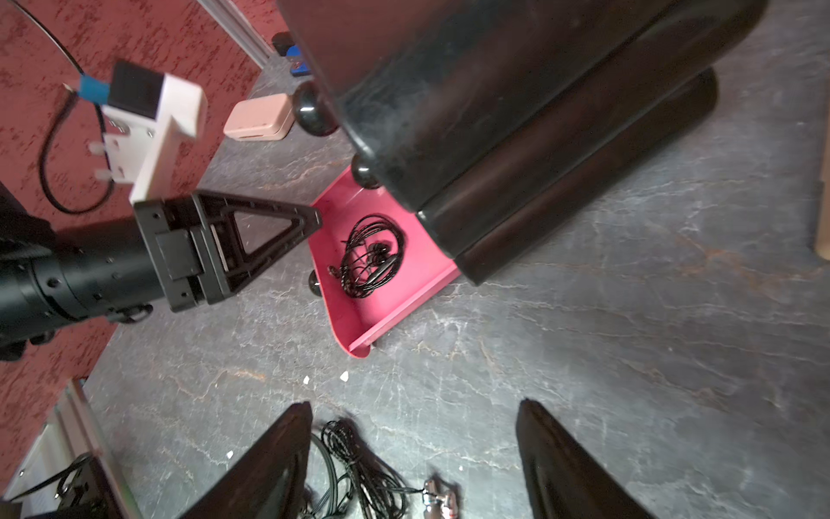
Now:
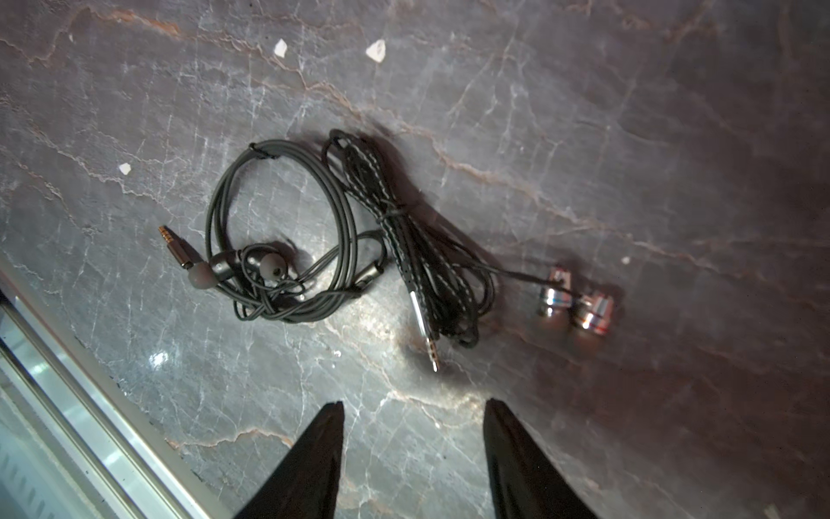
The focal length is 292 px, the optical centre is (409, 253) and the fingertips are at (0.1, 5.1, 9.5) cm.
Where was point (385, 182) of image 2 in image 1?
[348, 445]
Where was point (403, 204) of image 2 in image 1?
[356, 456]
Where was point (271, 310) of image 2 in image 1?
out of view
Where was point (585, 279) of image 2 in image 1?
[444, 484]
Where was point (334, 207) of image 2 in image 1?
[327, 465]
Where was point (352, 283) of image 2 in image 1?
[336, 509]
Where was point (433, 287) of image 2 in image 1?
[371, 503]
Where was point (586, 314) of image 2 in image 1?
[443, 507]
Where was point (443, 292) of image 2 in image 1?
[378, 507]
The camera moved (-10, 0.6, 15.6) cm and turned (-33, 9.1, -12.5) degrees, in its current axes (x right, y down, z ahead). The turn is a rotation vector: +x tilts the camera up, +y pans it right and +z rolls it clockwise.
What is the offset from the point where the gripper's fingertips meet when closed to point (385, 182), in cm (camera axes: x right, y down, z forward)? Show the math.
In image 1: (348, 445)
Lens distortion: small
Corrected for the turn = (348, 445) rotated by (33, -9.1, 12.5) degrees = (292, 240)
Disparity in x = 292 - 385 = -93 px
Pixels from centre = 292 - 409 = -117 px
Depth = (focal length * move right - pixels from centre * move ahead) / disparity = (292 * (-10) - (-117) * 15.6) / (-93) = (-2920 - (-1825.2)) / (-93) = -1094.8 / (-93) = 11.8 cm
Right of the camera ~ -0.9 cm
Down from the camera ~ -2.7 cm
Offset = (right, down, depth) - fingertips = (-0.9, -2.7, 11.8) - (0.1, 5.1, 9.5) = (-1.0, -7.8, 2.3) cm
Between the fingers? no
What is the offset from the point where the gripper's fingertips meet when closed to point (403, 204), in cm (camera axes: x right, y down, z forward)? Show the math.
In image 1: (356, 456)
Lens distortion: small
Corrected for the turn = (356, 456) rotated by (33, -9.1, 12.5) degrees = (299, 249)
Disparity in x = 299 - 403 = -104 px
Pixels from centre = 299 - 409 = -110 px
Depth = (focal length * move right - pixels from centre * move ahead) / disparity = (292 * (-10) - (-110) * 15.6) / (-104) = (-2920 - (-1716)) / (-104) = -1204 / (-104) = 11.6 cm
Right of the camera = (x - centre x) * depth / focal length = (403 - 409) * 11.6 / 292 = -0.2 cm
Down from the camera = (y - centre y) * depth / focal length = (204 - 253) * 11.6 / 292 = -1.9 cm
Offset = (right, down, depth) - fingertips = (-0.2, -1.9, 11.6) - (0.1, 5.1, 9.5) = (-0.3, -7.0, 2.1) cm
Between the fingers? no
